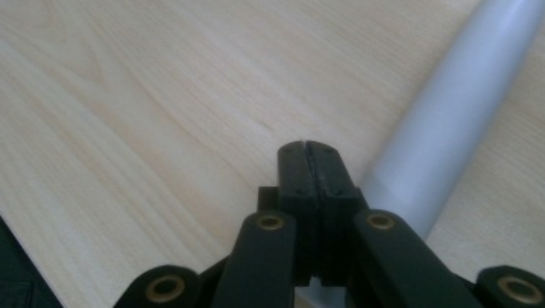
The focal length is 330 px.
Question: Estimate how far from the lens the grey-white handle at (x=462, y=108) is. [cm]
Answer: 12.0 centimetres

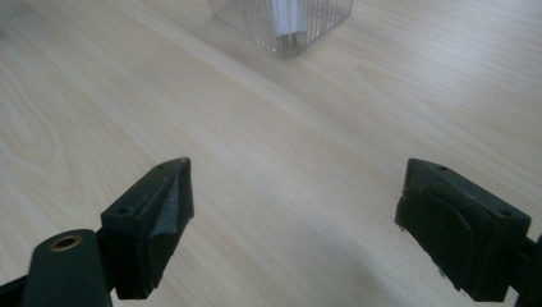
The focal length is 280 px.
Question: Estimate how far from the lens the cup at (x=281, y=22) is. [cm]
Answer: 18.7 centimetres

